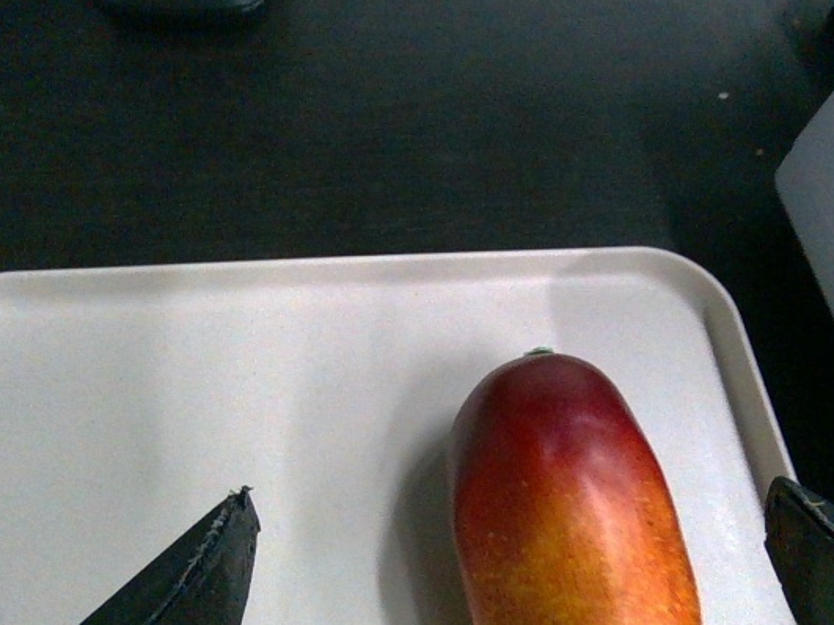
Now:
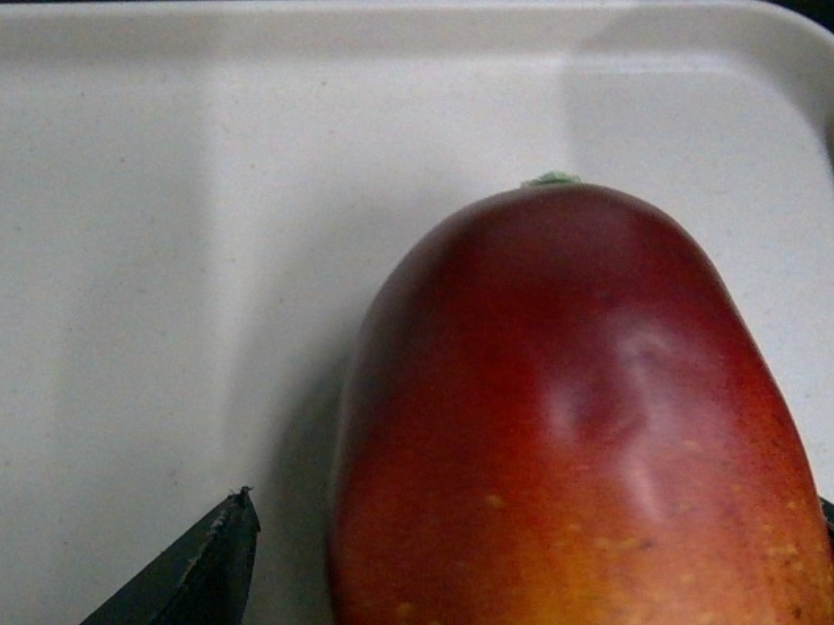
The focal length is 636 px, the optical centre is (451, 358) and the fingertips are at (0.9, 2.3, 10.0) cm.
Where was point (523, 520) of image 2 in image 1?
[536, 489]
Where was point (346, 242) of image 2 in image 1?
[431, 380]
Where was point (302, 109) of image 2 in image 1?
[405, 310]
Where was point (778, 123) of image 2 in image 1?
[674, 311]
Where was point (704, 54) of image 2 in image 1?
[629, 275]
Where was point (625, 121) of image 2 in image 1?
[585, 313]
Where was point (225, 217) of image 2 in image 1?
[366, 367]
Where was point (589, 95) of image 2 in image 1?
[564, 298]
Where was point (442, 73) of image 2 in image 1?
[480, 289]
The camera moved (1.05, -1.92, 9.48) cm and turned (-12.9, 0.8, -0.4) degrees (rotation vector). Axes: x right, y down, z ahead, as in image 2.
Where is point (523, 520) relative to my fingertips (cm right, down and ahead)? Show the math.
In image 1: (536, 489)
Lens distortion: small
With the camera's turn undone = (536, 489) rotated by (12.9, -0.8, 0.4) degrees = (525, 344)
Disparity in y = 344 - 520 = -176 px
Pixels from centre = 344 - 358 = -14 px
Depth = (focal length · move down - pixels from centre · move ahead) / disparity = (636 · (-1.92) - (-14) · 9.48) / (-176) = (-1221.12 - (-132.72)) / (-176) = -1088.4 / (-176) = 6.2 cm
Right of the camera = (x - centre x) · depth / focal length = (523 - 451) · 6.2 / 636 = 0.7 cm
Down from the camera = (y - centre y) · depth / focal length = (520 - 358) · 6.2 / 636 = 1.6 cm
From the fingertips = (right, down, depth) - fingertips = (0.7, 1.6, 6.2) - (0.9, 2.3, 10.0) = (-0.2, -0.7, -3.8) cm
Would the fingertips close on that exact spot? no
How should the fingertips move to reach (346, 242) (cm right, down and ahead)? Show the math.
In image 1: (431, 380)
Lens distortion: small
With the camera's turn undone = (431, 380) rotated by (12.9, -0.8, 0.4) degrees = (422, 235)
Disparity in x = 422 - 346 = 76 px
Pixels from centre = 422 - 451 = -29 px
Depth = (focal length · move right - pixels from centre · move ahead) / disparity = (636 · 1.05 - (-29) · 9.48) / 76 = (667.8 - (-274.92)) / 76 = 942.72 / 76 = 12.4 cm
Right of the camera = (x - centre x) · depth / focal length = (346 - 451) · 12.4 / 636 = -2.0 cm
Down from the camera = (y - centre y) · depth / focal length = (242 - 358) · 12.4 / 636 = -2.3 cm
From the fingertips = (right, down, depth) - fingertips = (-2.0, -2.3, 12.4) - (0.9, 2.3, 10.0) = (-2.9, -4.6, 2.4) cm
Would the fingertips close on that exact spot? no
